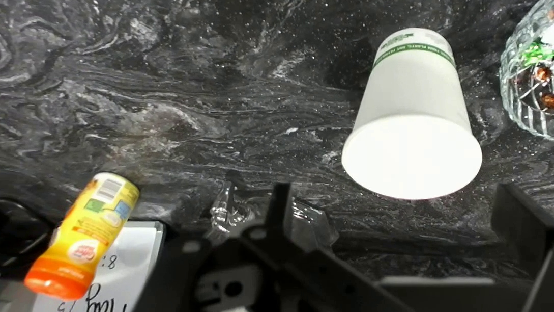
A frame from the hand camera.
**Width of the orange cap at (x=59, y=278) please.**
1.9 inches.

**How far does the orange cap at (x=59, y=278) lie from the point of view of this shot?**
19.2 inches.

